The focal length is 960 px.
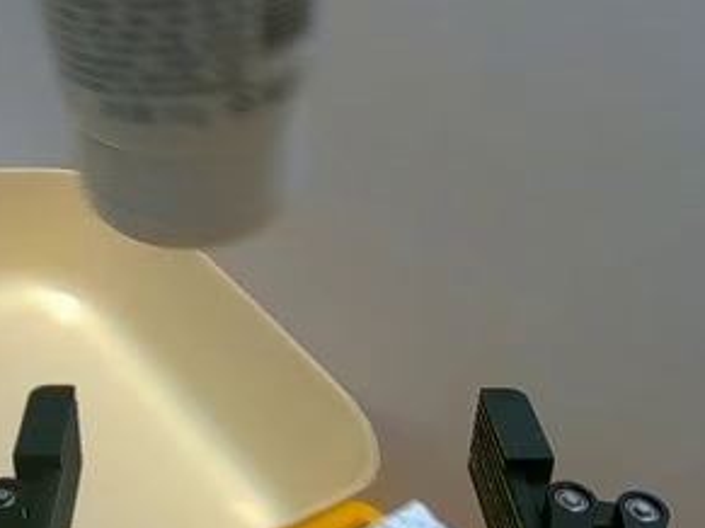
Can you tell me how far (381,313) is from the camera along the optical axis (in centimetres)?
46.1

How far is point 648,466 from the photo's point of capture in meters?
0.399

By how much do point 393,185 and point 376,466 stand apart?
0.129 meters

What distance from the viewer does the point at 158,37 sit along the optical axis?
0.151 metres

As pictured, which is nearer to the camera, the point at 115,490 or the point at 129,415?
the point at 115,490

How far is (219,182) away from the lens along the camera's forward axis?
6.97 inches

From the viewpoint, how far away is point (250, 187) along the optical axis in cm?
18.1

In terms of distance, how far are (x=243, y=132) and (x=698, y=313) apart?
0.263 m

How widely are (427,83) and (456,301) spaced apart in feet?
0.325

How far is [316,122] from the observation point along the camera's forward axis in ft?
1.548

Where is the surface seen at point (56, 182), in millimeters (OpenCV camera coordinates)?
(-165, -45, 514)

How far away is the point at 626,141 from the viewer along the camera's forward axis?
0.390 m

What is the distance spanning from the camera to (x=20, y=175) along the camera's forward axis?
0.496 metres

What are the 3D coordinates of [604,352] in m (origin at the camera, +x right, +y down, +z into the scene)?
(0.100, 0.035, 0.404)

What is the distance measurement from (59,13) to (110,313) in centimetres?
40.4

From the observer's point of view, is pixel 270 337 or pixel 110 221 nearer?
pixel 110 221

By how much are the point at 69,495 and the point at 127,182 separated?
0.058 metres

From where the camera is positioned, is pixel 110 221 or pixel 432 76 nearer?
pixel 110 221

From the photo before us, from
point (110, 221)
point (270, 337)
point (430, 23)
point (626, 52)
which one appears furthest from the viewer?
point (270, 337)

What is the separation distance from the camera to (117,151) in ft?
0.562

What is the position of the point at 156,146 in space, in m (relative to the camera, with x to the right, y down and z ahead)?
(-0.035, -0.021, 0.169)

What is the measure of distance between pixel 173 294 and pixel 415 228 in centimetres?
15.1

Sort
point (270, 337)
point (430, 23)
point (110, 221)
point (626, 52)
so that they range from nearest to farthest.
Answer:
point (110, 221) → point (626, 52) → point (430, 23) → point (270, 337)
